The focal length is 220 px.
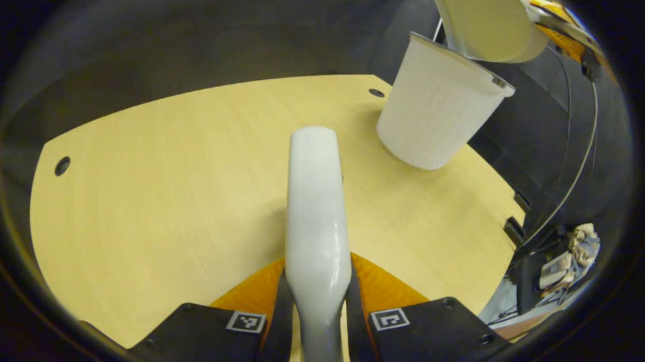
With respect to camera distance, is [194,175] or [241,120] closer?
[194,175]

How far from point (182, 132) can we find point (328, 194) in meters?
0.372

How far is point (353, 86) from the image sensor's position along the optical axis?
66.5cm

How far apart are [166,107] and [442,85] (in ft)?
1.913

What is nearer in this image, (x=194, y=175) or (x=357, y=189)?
(x=194, y=175)

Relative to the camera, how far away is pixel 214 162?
1.082ft

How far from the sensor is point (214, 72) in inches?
16.74

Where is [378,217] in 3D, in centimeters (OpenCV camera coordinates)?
(9.2, 6.9, 33.7)

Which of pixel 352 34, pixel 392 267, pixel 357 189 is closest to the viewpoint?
pixel 392 267

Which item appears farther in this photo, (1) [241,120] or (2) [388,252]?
(1) [241,120]

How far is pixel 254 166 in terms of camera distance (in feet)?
1.140

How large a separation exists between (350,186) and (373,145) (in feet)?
0.505

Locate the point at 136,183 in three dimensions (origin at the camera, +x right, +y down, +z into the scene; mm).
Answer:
(-307, 14, 253)

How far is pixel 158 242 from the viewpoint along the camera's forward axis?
21.7cm

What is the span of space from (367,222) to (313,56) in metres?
0.593

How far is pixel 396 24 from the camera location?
24.81 inches

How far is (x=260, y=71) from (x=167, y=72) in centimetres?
26.9

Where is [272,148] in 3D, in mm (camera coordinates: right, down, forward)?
(-94, -69, 385)

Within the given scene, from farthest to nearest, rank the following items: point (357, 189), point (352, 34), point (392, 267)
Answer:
point (352, 34)
point (357, 189)
point (392, 267)

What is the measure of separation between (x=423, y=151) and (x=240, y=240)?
14.65 inches

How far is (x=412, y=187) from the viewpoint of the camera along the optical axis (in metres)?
0.399

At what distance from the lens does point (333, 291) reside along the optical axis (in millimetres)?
106

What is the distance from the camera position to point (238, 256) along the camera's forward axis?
0.809ft
